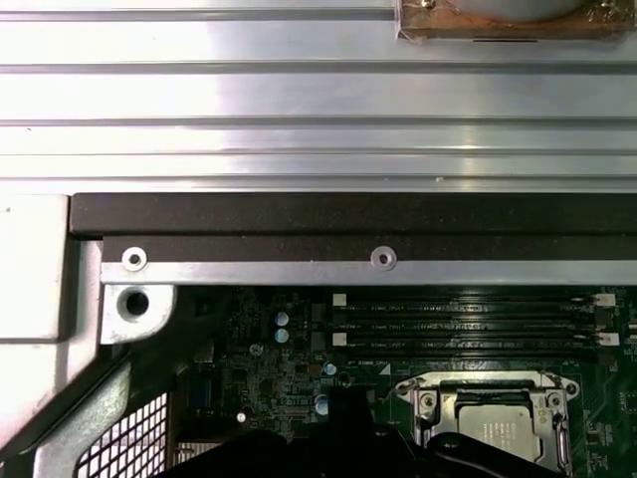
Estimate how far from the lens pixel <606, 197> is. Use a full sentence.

The camera is separated from pixel <606, 197> by 3.1 in.

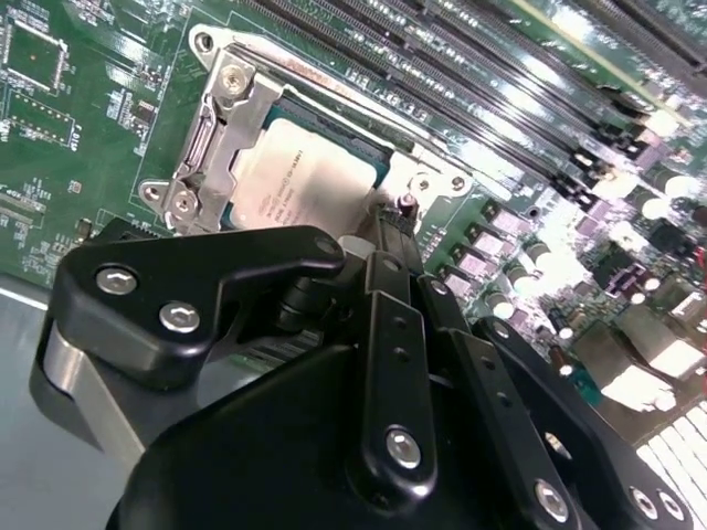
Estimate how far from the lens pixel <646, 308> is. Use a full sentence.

The camera is separated from pixel <646, 308> by 6.9 in.

